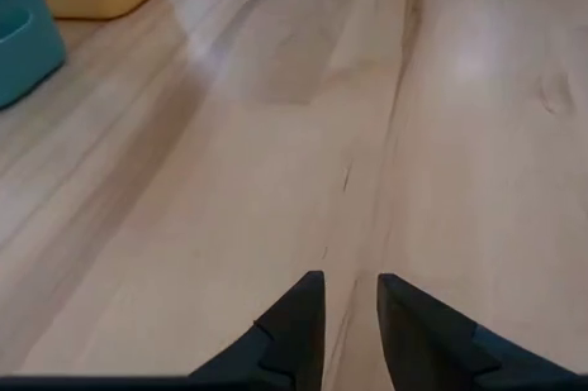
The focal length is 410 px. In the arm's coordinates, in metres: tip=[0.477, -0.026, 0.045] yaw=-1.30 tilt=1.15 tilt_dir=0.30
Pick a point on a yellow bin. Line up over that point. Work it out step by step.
Yellow bin: at (85, 5)
Spot straight below the gripper: (350, 357)
Error right in the image ~ -0.201 m
Error up in the image ~ 0.303 m
Image right, in the arm's axes = (cos(yaw), sin(yaw)) = (cos(-1.30), sin(-1.30)) = (0.267, -0.964)
Image up, in the arm's axes = (-sin(yaw), cos(yaw)) = (0.964, 0.267)
Move = error right * image right + error up * image up = -0.201 * (0.267, -0.964) + 0.303 * (0.964, 0.267) = (0.238, 0.275) m
New position = tip + move = (0.477, -0.026) + (0.238, 0.275) = (0.715, 0.249) m
Distance to move = sqrt(0.238**2 + 0.275**2) = 0.364 m
Lined up before the move (within 0.02 m)? 0.364 >= 0.02, so no
